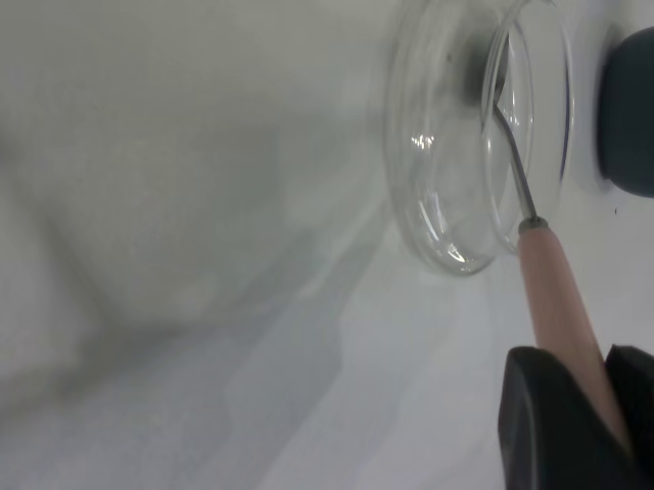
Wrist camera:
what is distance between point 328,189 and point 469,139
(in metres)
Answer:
0.085 m
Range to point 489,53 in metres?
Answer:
0.232 m
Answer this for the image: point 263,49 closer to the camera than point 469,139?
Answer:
Yes
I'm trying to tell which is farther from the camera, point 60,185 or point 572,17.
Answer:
Point 572,17
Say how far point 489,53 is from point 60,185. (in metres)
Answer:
0.176 m
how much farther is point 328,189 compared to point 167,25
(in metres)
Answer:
0.046 m
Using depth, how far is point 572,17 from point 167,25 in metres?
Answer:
0.247 m
